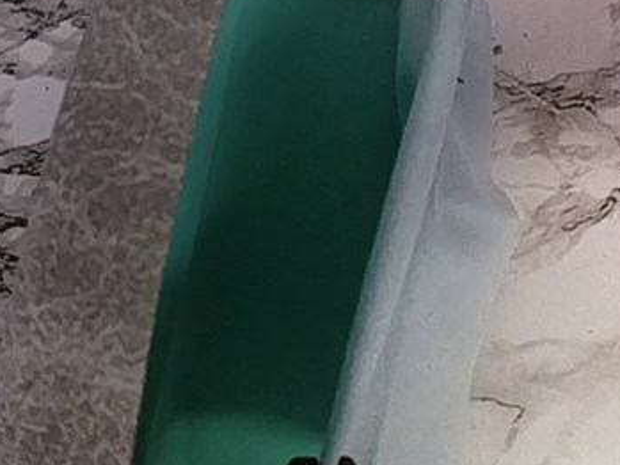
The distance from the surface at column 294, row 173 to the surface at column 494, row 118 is 6.1 cm.
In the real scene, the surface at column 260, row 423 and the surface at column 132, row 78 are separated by 9.4 cm, point to point.
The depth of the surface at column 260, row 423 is 13.7 cm.
